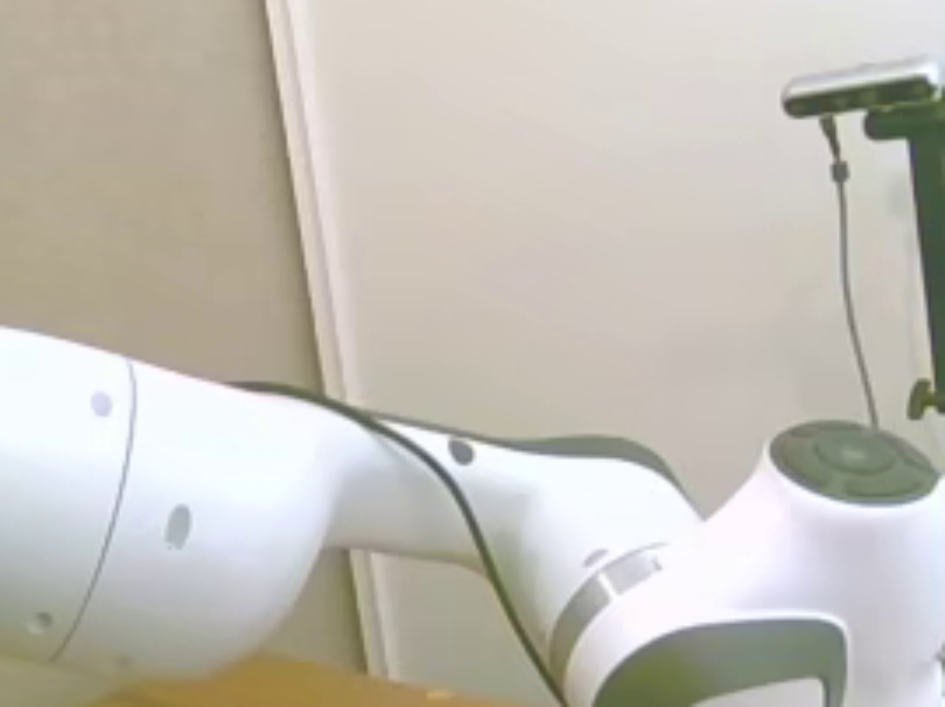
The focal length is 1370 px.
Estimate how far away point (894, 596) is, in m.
0.55
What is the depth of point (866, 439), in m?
0.56
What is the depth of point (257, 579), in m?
0.44
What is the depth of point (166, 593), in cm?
42.8
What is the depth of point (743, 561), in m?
0.54
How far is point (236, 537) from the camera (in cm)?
43.5
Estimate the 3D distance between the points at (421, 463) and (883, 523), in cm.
18.8
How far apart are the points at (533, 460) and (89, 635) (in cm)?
25.6
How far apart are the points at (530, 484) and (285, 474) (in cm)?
18.8
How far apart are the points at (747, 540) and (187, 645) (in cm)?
23.0
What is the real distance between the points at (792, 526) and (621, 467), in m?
0.11
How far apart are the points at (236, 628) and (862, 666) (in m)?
0.27
